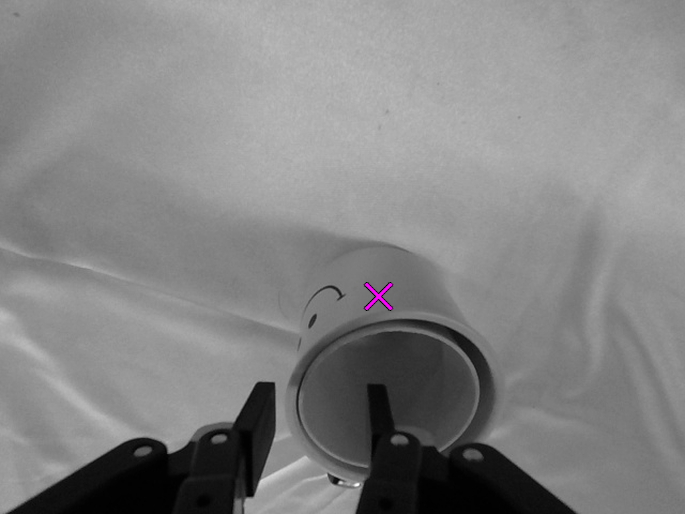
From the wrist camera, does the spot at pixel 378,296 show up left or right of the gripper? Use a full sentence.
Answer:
The spot at pixel 378,296 is positioned to the gripper's right.
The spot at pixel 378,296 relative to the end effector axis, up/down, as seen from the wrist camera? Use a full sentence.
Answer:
In the end effector frame, the vertical misalignment between the approach axis and the spot at pixel 378,296 is 4.6 cm up.
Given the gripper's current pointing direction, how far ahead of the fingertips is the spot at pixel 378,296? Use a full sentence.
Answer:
The along-axis distance from the fingertips to the spot at pixel 378,296 works out to 1.7 cm.
